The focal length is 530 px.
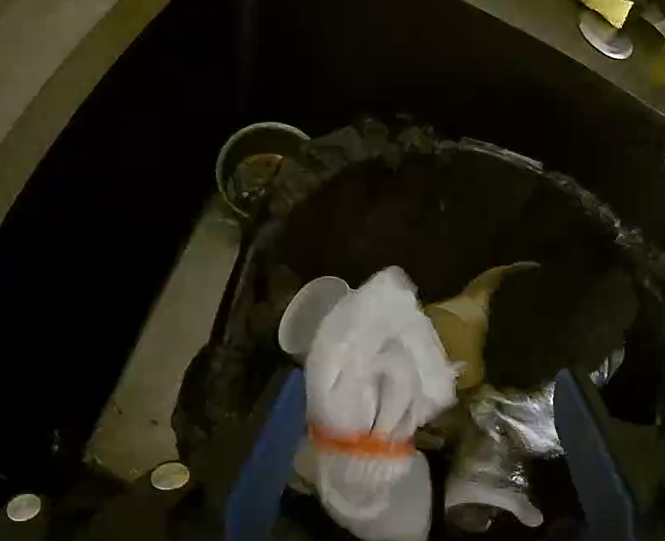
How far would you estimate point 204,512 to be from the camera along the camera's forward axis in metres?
0.078

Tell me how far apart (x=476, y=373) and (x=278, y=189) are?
0.137m

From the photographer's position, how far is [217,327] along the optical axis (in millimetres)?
235

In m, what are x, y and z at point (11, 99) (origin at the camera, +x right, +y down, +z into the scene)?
(-0.139, -0.068, 0.186)

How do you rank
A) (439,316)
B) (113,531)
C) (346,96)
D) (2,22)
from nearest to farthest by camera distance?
(113,531) < (2,22) < (439,316) < (346,96)

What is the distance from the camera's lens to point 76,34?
0.199 metres

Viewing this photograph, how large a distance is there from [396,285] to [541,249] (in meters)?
0.111

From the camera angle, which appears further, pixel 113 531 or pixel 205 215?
pixel 205 215

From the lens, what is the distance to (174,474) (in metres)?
0.085

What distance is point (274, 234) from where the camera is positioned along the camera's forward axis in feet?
0.814

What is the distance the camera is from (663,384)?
243 mm

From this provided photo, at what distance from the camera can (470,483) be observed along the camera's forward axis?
0.882 feet

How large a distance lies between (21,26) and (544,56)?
262mm

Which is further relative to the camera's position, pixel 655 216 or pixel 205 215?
pixel 205 215

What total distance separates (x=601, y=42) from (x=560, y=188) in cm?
8.8

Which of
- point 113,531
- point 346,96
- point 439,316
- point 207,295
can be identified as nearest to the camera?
point 113,531

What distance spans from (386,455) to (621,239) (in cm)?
17.6

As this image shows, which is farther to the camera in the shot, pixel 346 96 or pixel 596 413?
pixel 346 96

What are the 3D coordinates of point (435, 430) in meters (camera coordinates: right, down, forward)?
(0.059, 0.096, 0.302)

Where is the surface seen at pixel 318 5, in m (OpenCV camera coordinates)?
(-0.013, -0.149, 0.275)

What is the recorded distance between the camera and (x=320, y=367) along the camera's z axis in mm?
242

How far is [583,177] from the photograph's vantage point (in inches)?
11.83

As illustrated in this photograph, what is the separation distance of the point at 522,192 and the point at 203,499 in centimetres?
26.0
